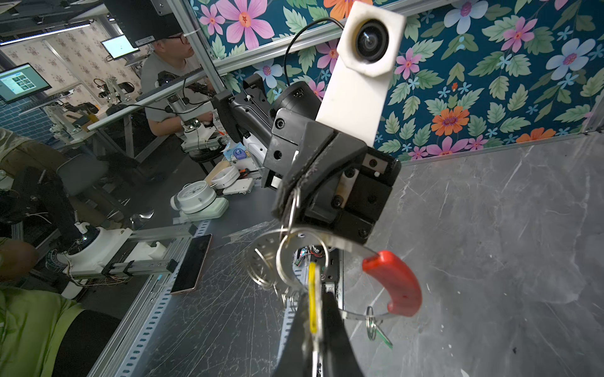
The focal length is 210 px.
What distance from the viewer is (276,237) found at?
0.321 feet

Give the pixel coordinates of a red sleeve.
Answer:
(395, 283)

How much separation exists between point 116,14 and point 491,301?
103.3 cm

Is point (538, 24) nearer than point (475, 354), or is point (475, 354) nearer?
point (475, 354)

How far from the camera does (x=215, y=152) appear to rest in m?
1.23

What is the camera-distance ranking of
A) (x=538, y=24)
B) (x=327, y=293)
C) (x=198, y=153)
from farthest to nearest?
1. (x=198, y=153)
2. (x=538, y=24)
3. (x=327, y=293)

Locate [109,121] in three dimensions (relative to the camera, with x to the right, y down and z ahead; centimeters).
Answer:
(-58.2, -15.8, 59.4)

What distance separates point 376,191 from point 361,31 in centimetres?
10.0

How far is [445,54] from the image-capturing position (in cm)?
54.7

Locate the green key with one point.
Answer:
(383, 337)

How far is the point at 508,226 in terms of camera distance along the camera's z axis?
46.1cm

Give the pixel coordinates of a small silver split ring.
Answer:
[293,209]

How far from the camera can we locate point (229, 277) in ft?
1.82

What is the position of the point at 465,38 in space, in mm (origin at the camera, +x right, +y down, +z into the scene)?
(363, -330, 521)

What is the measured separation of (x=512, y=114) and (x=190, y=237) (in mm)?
1049

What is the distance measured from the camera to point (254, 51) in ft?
1.81

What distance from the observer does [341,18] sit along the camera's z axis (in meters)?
0.51

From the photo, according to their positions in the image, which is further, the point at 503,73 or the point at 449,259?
the point at 503,73

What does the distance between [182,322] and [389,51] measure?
0.65m

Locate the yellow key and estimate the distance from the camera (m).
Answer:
[312, 280], 0.085 m

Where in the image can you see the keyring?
(346,244)

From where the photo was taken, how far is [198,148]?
119.4cm
